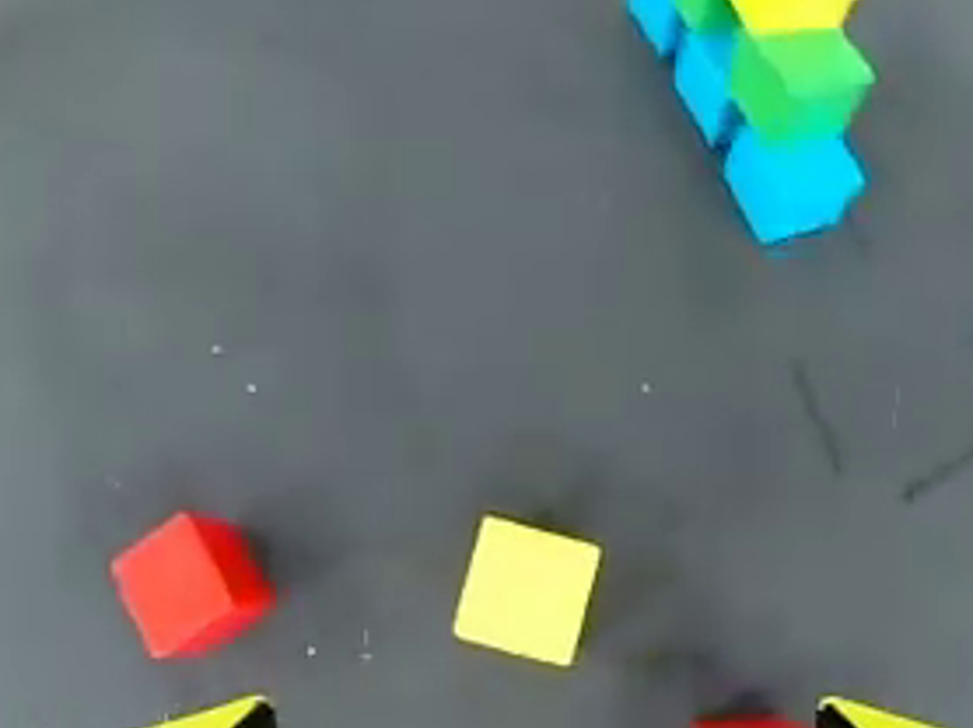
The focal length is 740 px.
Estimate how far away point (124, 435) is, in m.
0.214
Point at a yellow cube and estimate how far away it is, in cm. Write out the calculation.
Location: (530, 579)
Edge pixels: (466, 575), (587, 608)
Apparent size = sqrt((587 - 466)^2 + (608 - 575)^2) = 125 px
Physical size: about 3.1 cm
Depth = focal length * physical size / apparent size = 740 * 3.1 / 125 = 18.4 cm
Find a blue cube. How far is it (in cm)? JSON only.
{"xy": [796, 187], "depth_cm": 20.0}
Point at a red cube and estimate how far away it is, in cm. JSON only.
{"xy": [187, 582], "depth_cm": 17.6}
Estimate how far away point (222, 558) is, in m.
0.186
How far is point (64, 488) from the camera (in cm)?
21.1
